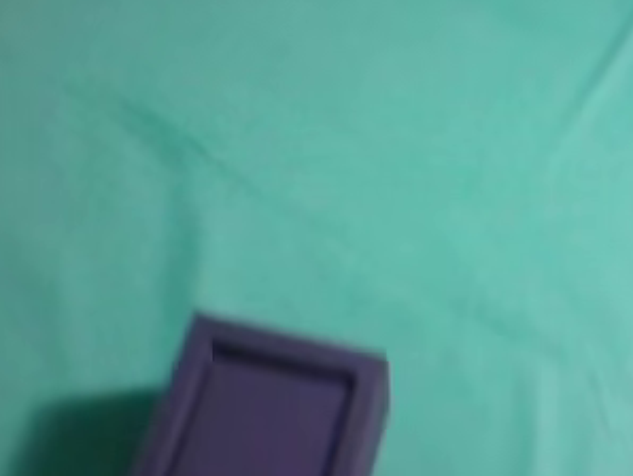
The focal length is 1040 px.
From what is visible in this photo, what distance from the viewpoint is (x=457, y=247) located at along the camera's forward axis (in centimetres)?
52.8

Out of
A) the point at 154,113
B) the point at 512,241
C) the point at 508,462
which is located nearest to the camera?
the point at 508,462

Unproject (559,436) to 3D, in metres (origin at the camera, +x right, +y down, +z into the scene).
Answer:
(0.114, 0.094, 0.477)

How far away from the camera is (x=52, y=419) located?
0.503 meters

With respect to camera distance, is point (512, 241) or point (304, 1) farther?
point (304, 1)

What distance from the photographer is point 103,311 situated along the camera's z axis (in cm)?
52.6

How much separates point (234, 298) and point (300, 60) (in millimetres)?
148

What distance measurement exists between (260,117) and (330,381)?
0.200 m

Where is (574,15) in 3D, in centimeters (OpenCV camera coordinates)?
(14.7, -12.8, 59.1)

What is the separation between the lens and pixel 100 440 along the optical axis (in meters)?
0.496

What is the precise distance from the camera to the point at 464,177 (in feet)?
1.796

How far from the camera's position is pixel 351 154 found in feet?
1.834

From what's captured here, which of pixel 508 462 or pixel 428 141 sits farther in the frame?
pixel 428 141

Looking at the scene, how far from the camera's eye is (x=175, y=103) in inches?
22.93

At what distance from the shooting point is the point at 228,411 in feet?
1.369

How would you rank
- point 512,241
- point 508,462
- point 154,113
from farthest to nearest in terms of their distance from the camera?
point 154,113 → point 512,241 → point 508,462

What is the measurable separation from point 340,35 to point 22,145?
180mm

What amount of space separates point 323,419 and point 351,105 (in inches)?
8.55

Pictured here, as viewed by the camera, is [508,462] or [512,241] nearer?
[508,462]

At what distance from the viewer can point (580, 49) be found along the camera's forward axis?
1.901ft

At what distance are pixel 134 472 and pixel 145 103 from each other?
24.1 cm

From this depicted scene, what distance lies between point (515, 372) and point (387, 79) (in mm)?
184

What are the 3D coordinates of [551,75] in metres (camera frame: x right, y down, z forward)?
(0.130, -0.091, 0.573)
